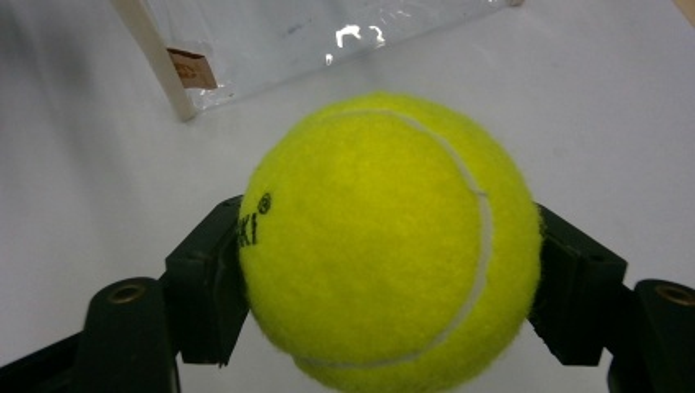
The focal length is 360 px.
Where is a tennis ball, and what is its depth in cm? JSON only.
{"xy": [389, 231], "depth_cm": 5.9}
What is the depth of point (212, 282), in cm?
6.8
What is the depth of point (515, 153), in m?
0.223
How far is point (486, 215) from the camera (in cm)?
6.1
